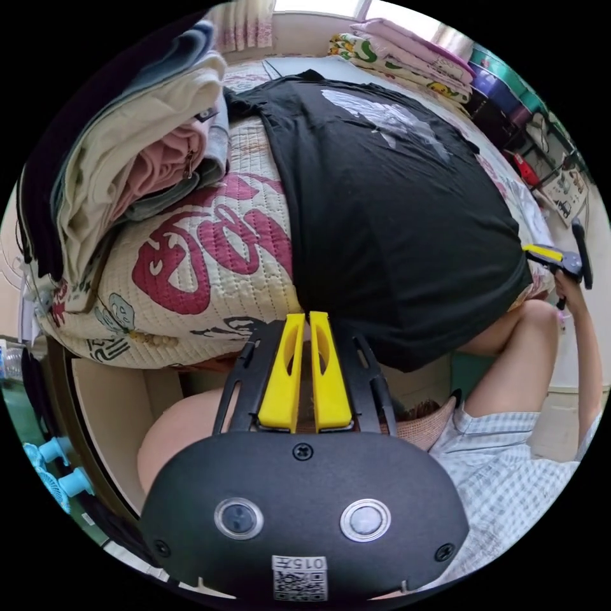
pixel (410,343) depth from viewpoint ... 16.8 cm.
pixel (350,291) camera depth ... 17.6 cm.
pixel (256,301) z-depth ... 18.4 cm.
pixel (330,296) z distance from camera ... 17.9 cm.
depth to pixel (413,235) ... 17.9 cm.
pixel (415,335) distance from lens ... 16.8 cm.
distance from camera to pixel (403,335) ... 16.9 cm.
